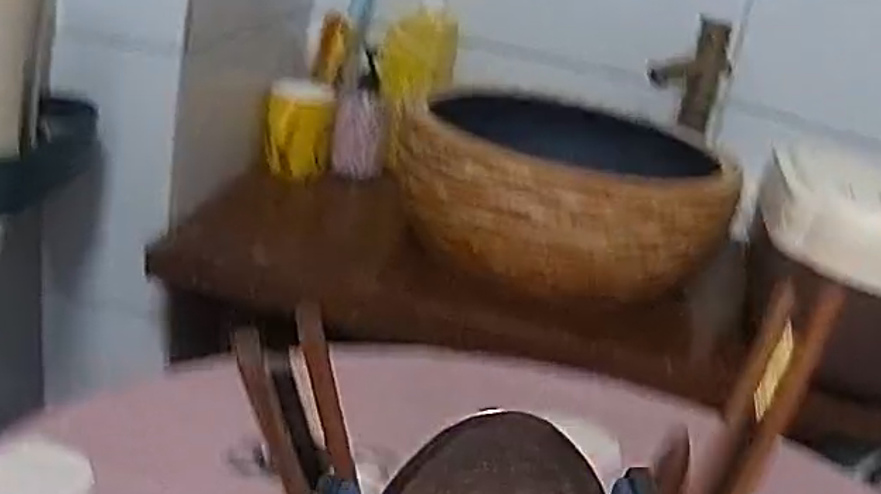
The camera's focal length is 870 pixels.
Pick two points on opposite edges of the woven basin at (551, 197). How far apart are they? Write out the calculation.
True size: about 33.9 cm
Opposite edges: (396, 155), (719, 244)
Apparent size = sqrt((719 - 396)^2 + (244 - 155)^2) = 335 px
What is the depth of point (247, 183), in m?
1.018
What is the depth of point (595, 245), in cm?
80.1
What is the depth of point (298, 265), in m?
0.834
